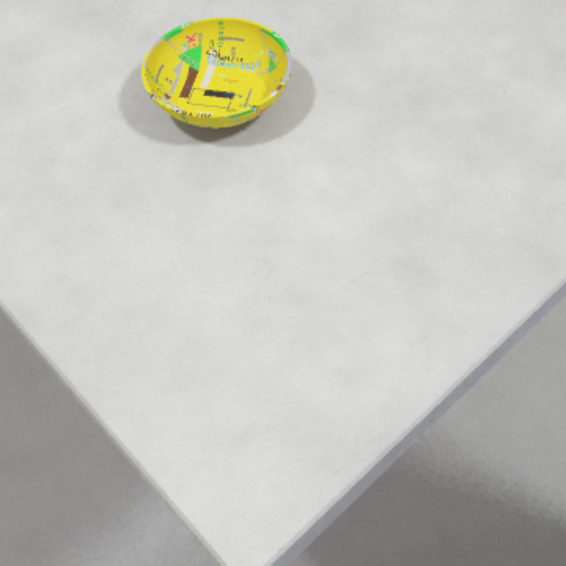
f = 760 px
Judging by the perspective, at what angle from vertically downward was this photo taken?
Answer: 34°
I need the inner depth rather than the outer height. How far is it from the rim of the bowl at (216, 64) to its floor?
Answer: 2.5 cm
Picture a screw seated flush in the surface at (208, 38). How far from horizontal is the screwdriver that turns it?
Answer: 32°
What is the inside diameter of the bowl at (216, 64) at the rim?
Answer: 9.5 cm
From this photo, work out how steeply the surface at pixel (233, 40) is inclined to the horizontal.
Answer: 55°
